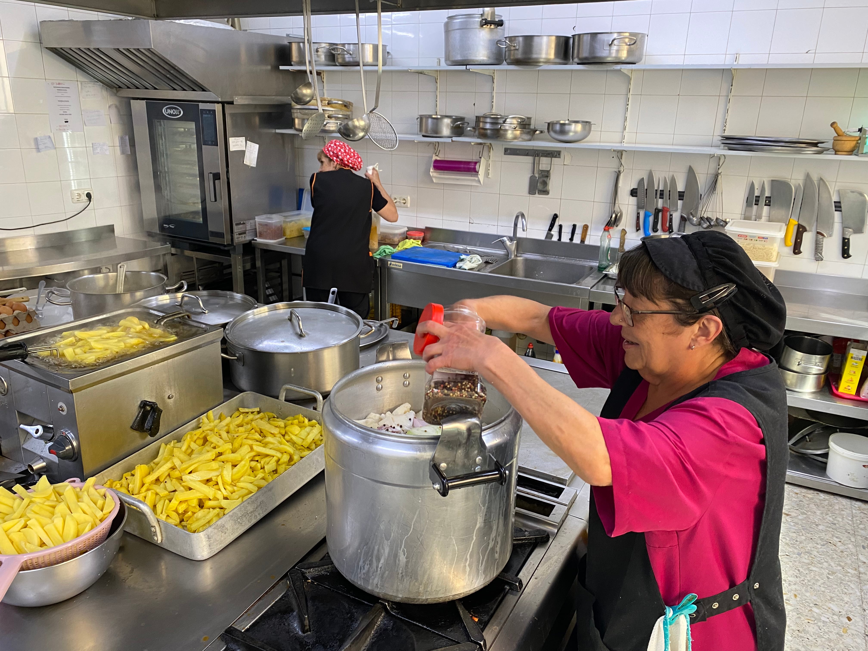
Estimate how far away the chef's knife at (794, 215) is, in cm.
357.8
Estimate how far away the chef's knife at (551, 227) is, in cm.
424.6
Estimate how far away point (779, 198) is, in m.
3.600
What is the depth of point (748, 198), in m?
3.676
